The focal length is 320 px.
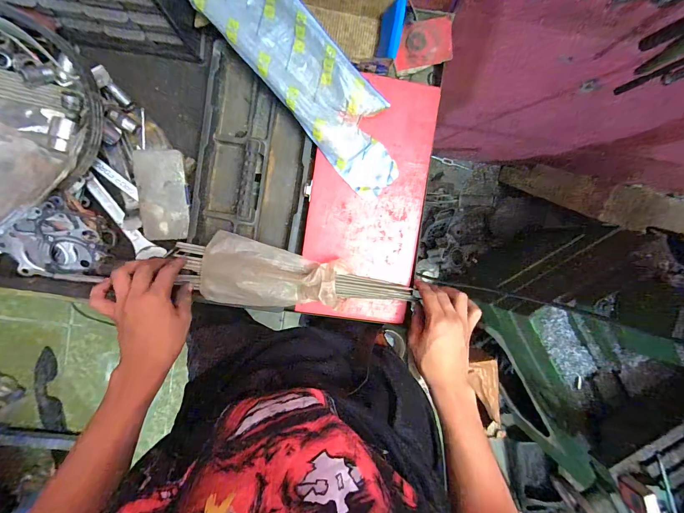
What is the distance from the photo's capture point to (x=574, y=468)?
3.062 feet

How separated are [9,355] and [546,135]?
2108 millimetres

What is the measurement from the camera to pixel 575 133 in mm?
1017

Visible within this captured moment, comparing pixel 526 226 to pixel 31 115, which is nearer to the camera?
pixel 31 115

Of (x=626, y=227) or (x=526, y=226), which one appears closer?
(x=626, y=227)

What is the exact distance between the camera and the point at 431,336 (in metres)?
0.435

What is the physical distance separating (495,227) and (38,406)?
6.179 ft

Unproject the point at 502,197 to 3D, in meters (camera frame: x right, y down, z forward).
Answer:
(0.640, -0.233, 1.285)

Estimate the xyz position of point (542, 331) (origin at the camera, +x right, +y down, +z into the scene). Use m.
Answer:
(0.483, 0.180, 0.777)

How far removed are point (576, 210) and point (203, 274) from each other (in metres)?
1.098

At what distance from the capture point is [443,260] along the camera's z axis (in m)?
1.170

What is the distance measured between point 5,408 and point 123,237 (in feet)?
4.060

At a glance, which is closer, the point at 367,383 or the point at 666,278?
the point at 367,383

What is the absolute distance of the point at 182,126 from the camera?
20.03 inches

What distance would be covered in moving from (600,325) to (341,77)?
77.7 cm

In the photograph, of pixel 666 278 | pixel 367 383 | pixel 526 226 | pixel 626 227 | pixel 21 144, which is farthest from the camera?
pixel 526 226

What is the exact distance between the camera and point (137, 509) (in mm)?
239

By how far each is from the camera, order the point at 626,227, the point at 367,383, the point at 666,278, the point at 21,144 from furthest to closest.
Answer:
the point at 626,227 → the point at 666,278 → the point at 21,144 → the point at 367,383

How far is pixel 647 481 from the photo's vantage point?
64.4 cm

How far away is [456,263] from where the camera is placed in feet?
3.855

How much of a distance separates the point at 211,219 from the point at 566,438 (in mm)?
1090

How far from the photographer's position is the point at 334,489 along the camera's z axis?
0.223 m

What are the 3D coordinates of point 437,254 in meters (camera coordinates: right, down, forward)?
(0.350, -0.007, 1.180)
